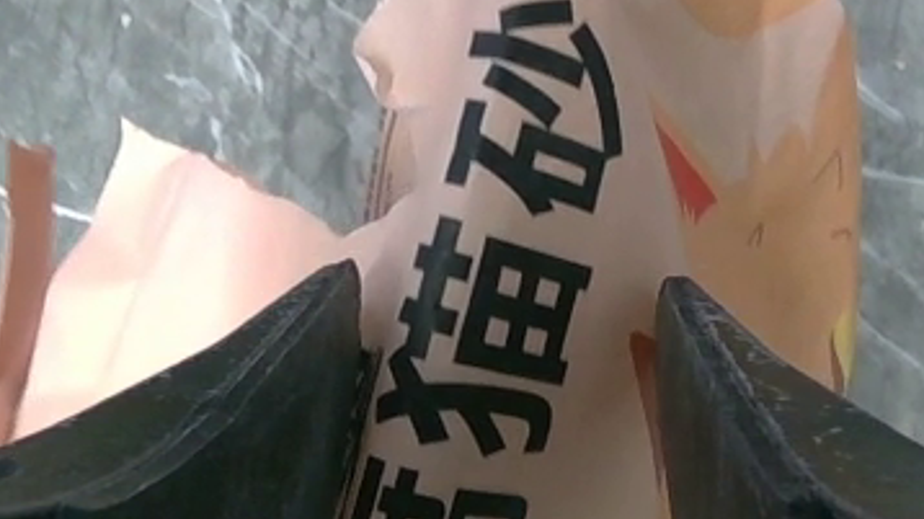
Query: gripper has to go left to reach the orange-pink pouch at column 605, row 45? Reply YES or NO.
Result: NO
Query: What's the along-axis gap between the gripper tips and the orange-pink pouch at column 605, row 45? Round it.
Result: About 2 centimeters along the axis.
